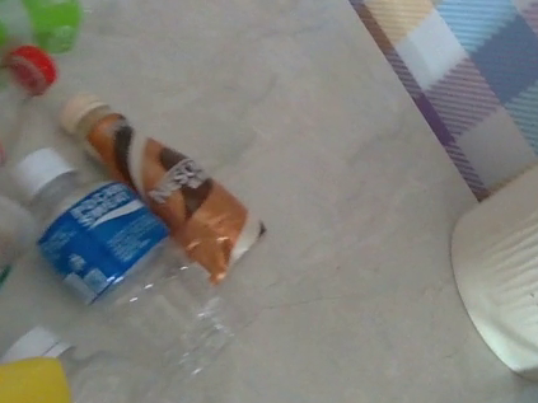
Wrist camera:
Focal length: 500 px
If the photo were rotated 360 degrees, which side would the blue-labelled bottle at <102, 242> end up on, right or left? left
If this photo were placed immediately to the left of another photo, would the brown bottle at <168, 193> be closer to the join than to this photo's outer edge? no
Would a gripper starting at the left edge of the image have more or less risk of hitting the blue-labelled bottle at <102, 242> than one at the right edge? more
